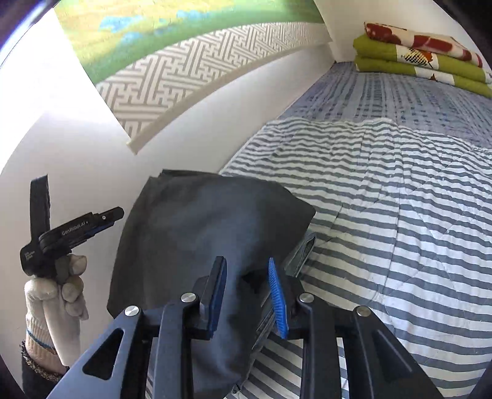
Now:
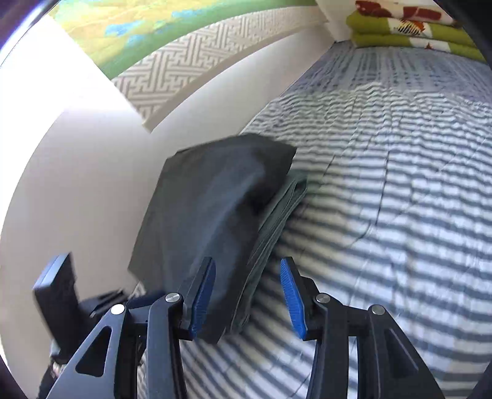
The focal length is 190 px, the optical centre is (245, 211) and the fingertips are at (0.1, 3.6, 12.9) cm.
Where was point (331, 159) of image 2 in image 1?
[340, 209]
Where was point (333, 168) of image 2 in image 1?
[341, 220]
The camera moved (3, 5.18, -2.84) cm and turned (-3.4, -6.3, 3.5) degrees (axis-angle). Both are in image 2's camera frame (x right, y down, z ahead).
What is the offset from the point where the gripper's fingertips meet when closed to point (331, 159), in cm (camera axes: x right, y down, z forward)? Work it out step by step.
Same point in image 1: (340, 209)
Lens distortion: large, but it mostly cancels out here
With the camera's turn undone = (340, 209) rotated by (3.4, 6.3, -3.5) degrees = (367, 190)
Parallax in x = 367 - 331 = 36 px
Pixels from centre = 367 - 245 = 122 px
Depth = (focal length · move right - pixels from centre · move ahead) / parallax = (190 · 3 - 122 · (-2.84)) / 36 = (570 - (-346.48)) / 36 = 916.48 / 36 = 25.5 cm
Right of the camera ≈ 13.0 cm
Down from the camera ≈ -7.7 cm
From the fingertips = (right, down, depth) - fingertips = (13.0, -7.7, 25.5) - (0.1, 3.6, 12.9) = (12.9, -11.3, 12.6) cm
Between the fingers? no
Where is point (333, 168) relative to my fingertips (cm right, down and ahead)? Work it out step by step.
Same point in image 1: (341, 220)
Lens distortion: small
With the camera's turn undone = (341, 220) rotated by (3.4, 6.3, -3.5) degrees = (369, 202)
Parallax in x = 369 - 333 = 36 px
Pixels from centre = 369 - 245 = 124 px
Depth = (focal length · move right - pixels from centre · move ahead) / parallax = (190 · 3 - 124 · (-2.84)) / 36 = (570 - (-352.16)) / 36 = 922.16 / 36 = 25.6 cm
Right of the camera ≈ 13.1 cm
Down from the camera ≈ -6.4 cm
From the fingertips = (right, down, depth) - fingertips = (13.1, -6.4, 25.6) - (0.1, 3.6, 12.9) = (13.0, -10.0, 12.7) cm
Between the fingers? no
